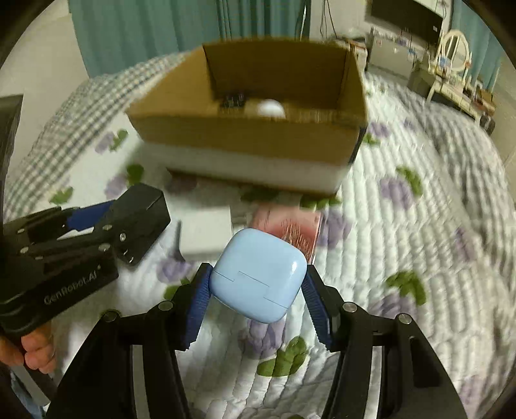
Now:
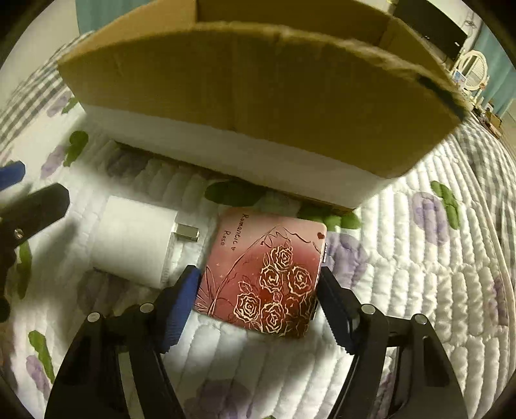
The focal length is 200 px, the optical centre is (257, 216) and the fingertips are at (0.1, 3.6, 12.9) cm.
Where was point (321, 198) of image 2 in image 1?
[310, 187]
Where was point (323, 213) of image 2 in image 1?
[317, 198]
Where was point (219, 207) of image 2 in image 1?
[251, 205]
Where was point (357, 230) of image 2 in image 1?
[340, 205]
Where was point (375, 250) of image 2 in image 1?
[355, 216]
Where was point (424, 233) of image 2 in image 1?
[392, 202]
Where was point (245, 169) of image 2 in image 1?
[259, 176]
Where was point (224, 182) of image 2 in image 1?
[250, 190]
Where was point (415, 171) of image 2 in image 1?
[383, 161]
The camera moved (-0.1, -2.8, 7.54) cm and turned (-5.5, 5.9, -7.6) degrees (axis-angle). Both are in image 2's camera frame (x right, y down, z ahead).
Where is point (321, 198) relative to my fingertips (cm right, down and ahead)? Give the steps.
Match in image 1: (310, 187)
Lens distortion: small
With the camera's turn undone = (310, 187) rotated by (5.5, -5.9, 7.6) degrees = (294, 174)
Parallax in x = 294 - 321 = -27 px
Pixels from centre = 294 - 257 = 37 px
Depth = (focal length × move right - pixels from centre × move ahead) / parallax = (200 × (-0.1) - 37 × 7.54) / (-27) = (-20 - 278.98) / (-27) = -298.98 / (-27) = 11.1 cm
Right of the camera ≈ 3.7 cm
Down from the camera ≈ -1.1 cm
Offset = (right, down, depth) - fingertips = (3.7, -1.1, 11.1) - (0.1, 3.6, 12.9) = (3.6, -4.7, -1.8) cm
Between the fingers? no
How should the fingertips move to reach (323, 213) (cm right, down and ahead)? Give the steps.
Match in image 1: (317, 198)
Lens distortion: small
With the camera's turn undone = (317, 198) rotated by (5.5, -5.9, 7.6) degrees = (299, 186)
Parallax in y = 186 - 213 = -27 px
Pixels from centre = 186 - 216 = -30 px
Depth = (focal length × move down - pixels from centre × move ahead) / parallax = (200 × (-2.8) - (-30) × 7.54) / (-27) = (-560 - (-226.2)) / (-27) = -333.8 / (-27) = 12.4 cm
Right of the camera ≈ 4.3 cm
Down from the camera ≈ -0.2 cm
Offset = (right, down, depth) - fingertips = (4.3, -0.2, 12.4) - (0.1, 3.6, 12.9) = (4.2, -3.8, -0.5) cm
Between the fingers? no
